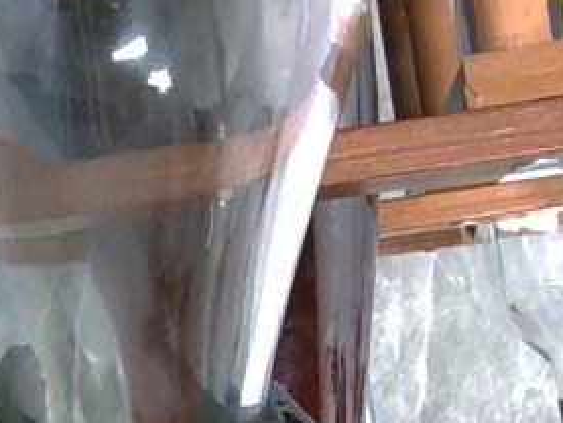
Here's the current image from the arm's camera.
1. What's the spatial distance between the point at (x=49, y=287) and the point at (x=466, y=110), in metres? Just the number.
0.076
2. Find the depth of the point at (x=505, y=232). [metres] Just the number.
0.281
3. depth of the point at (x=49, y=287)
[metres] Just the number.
0.099
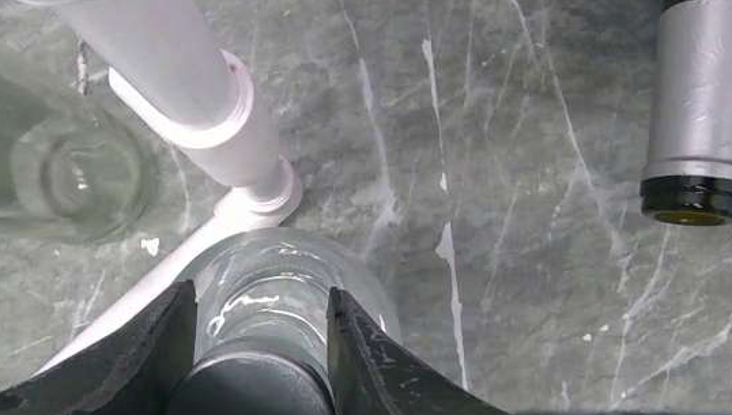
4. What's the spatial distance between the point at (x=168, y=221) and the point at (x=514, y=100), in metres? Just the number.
0.221
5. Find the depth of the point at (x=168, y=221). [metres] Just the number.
0.352
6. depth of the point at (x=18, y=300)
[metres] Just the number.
0.345
